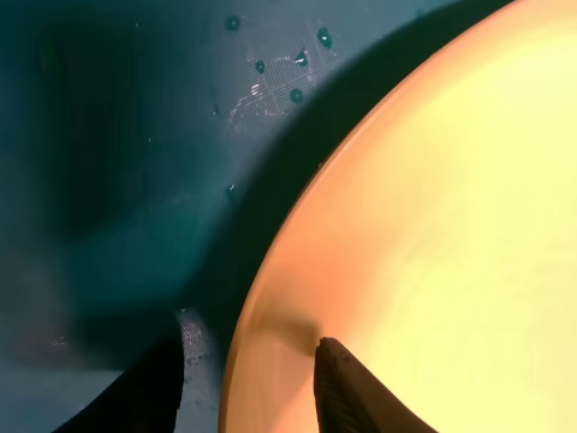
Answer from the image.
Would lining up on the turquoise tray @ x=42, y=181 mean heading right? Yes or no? no
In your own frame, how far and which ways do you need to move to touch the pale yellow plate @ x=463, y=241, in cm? That's 5.7 cm to the right, 2.2 cm up and 1.8 cm forward.
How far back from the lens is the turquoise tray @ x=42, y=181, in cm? 7.9 cm from the camera.
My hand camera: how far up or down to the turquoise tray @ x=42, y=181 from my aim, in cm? 4.4 cm up in the tool frame.
